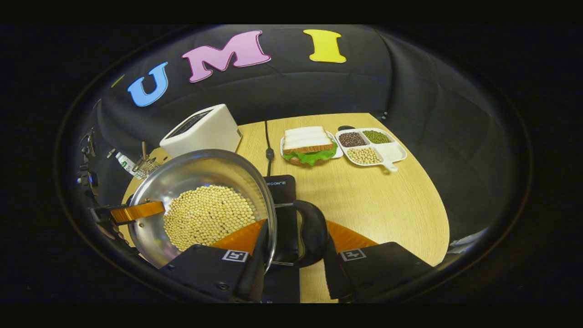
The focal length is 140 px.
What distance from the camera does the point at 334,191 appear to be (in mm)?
231

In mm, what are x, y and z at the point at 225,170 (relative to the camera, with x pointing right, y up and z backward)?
(-100, 8, -191)

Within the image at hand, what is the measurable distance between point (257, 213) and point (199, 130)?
21.2 centimetres

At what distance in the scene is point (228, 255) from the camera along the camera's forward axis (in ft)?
0.203

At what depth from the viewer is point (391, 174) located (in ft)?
0.774

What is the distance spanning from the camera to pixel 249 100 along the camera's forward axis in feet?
1.724

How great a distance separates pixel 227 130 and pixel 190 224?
0.895 ft

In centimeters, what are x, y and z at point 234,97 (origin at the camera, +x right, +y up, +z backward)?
(-27.3, 41.6, -50.4)

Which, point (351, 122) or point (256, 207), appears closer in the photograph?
point (256, 207)

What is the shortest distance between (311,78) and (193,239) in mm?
709

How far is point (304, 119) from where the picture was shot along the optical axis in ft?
1.442

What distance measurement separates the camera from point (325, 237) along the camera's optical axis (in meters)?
0.098

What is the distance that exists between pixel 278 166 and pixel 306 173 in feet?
0.205

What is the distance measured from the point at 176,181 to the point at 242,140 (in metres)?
0.260

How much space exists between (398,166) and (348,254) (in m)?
0.295

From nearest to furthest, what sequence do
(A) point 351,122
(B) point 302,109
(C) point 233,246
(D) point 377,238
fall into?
(C) point 233,246, (D) point 377,238, (A) point 351,122, (B) point 302,109

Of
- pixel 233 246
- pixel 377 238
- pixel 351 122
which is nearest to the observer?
pixel 233 246

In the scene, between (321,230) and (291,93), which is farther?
(291,93)

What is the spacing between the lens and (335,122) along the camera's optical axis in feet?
1.332

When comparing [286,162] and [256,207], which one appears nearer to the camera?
[256,207]

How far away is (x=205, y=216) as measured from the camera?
0.172 m

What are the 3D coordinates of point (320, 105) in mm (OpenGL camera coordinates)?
(140, 383, -571)

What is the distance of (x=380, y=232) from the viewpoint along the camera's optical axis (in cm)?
16.4
